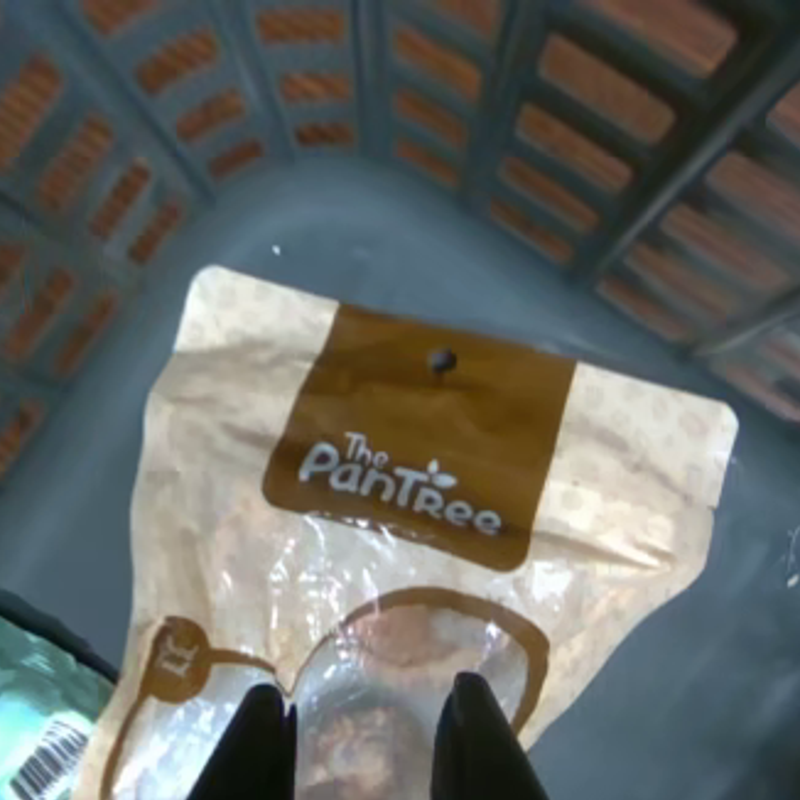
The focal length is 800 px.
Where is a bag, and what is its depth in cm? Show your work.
Location: (423, 504)
Edges: (135, 576), (586, 686)
Size in pixels = √((586 − 135)² + (686 − 576)²) = 464 px
Real size ≈ 13.0 cm
Depth = focal length × real size ÷ size in pixels = 800 × 13.0 ÷ 464 = 22.4 cm
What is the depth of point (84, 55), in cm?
14.6
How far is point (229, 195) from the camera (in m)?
0.221
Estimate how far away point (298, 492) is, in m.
0.215
